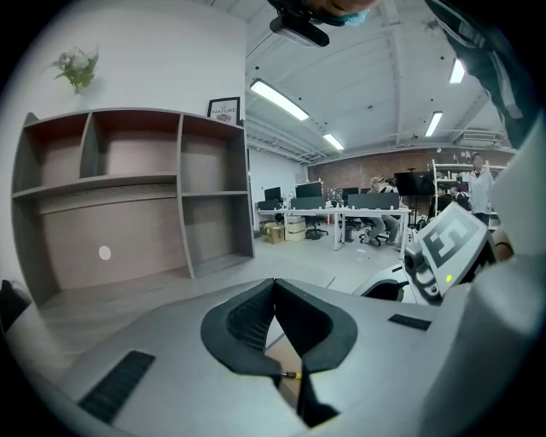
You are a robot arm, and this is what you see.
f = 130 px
[request] Depth estimate for the point at 194,141, please.
[reply] 17.9 inches.
[request] Please report the distance between the lens and the point at 235,247.
[reply] 24.2 inches.
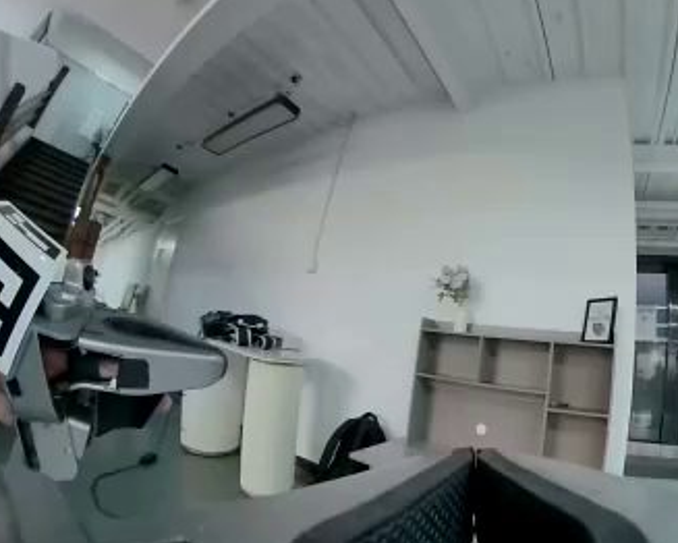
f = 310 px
[request] Depth estimate for the point at 299,127, please.
[reply] 115.9 inches.
[request] Please report the distance between the lens and the point at 397,162.
[reply] 82.0 inches.
